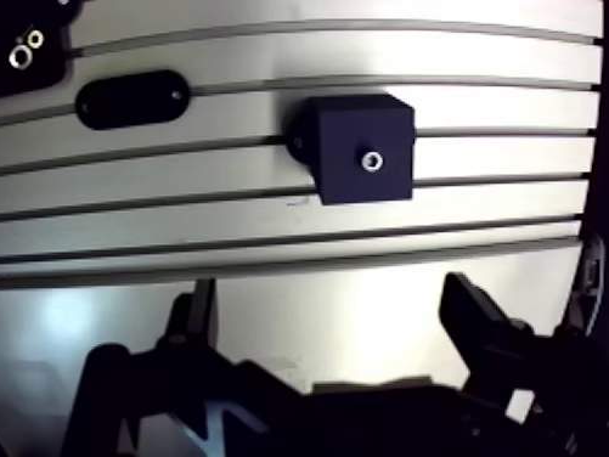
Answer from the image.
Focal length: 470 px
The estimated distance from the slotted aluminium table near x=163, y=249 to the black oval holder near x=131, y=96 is 158 millimetres.
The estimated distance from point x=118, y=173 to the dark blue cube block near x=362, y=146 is 224 millimetres.
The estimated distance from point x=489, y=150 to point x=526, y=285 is 173 millimetres.
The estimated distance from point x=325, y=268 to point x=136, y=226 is 190 millimetres.
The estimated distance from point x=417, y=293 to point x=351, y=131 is 219 millimetres.
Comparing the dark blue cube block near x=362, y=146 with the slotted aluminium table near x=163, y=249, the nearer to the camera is the dark blue cube block.
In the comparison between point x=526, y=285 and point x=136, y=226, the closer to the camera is point x=136, y=226.
